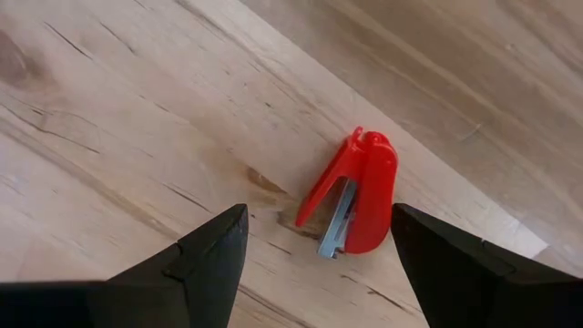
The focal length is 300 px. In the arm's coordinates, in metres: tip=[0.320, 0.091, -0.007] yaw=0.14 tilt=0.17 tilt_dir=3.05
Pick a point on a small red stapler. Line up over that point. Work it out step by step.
Small red stapler: at (359, 197)
Going straight down, the gripper lands at: (325, 208)
Offset right in the image ≈ 0.012 m
Offset up in the image ≈ 0.007 m
Image right, in the arm's axes = (cos(yaw), sin(yaw)) = (cos(0.14), sin(0.14)) = (0.990, 0.140)
Image up, in the arm's axes = (-sin(yaw), cos(yaw)) = (-0.140, 0.990)
Move = offset right × image right + offset up × image up = 0.012 × (0.990, 0.140) + 0.007 × (-0.140, 0.990) = (0.011, 0.009) m
New position = tip + move = (0.320, 0.091) + (0.011, 0.009) = (0.331, 0.100) m
Distance to move = √(0.011² + 0.009²) = 0.014 m
Lined up before moving (within 0.02 m)? 0.014 < 0.02, so yes
